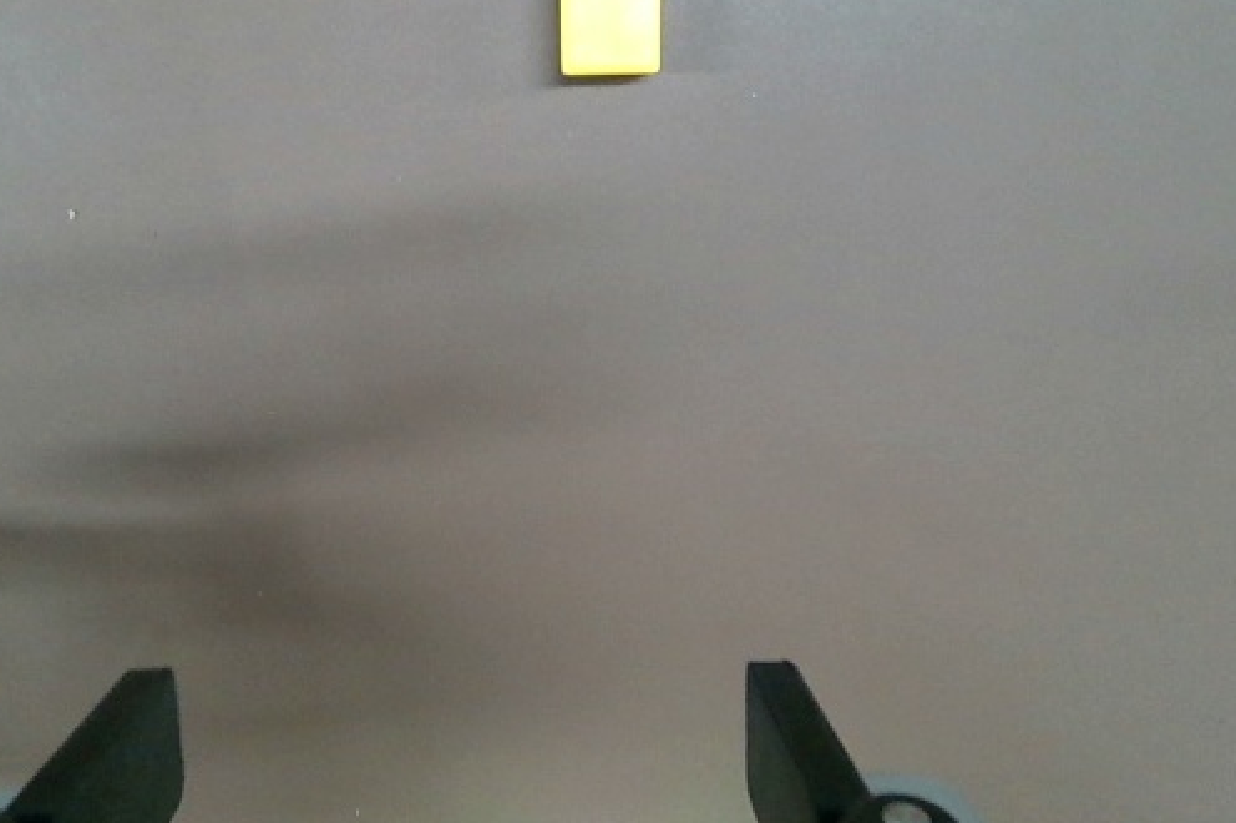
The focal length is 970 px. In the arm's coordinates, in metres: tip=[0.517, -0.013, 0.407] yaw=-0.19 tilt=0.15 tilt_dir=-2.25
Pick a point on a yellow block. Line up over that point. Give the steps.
Yellow block: at (606, 6)
Where the gripper would land: (550, 257)
Gap right in the image: about 0.031 m
Gap up in the image: about 0.137 m
Image right, in the arm's axes = (cos(yaw), sin(yaw)) = (cos(-0.19), sin(-0.19)) = (0.982, -0.189)
Image up, in the arm's axes = (-sin(yaw), cos(yaw)) = (0.189, 0.982)
Move = gap right * image right + gap up * image up = 0.031 * (0.982, -0.189) + 0.137 * (0.189, 0.982) = (0.056, 0.129) m
New position = tip + move = (0.517, -0.013) + (0.056, 0.129) = (0.573, 0.116) m
Distance to move = sqrt(0.056^2 + 0.129^2) = 0.141 m
Already lined up (within 0.02 m)? 0.141 >= 0.02, so no
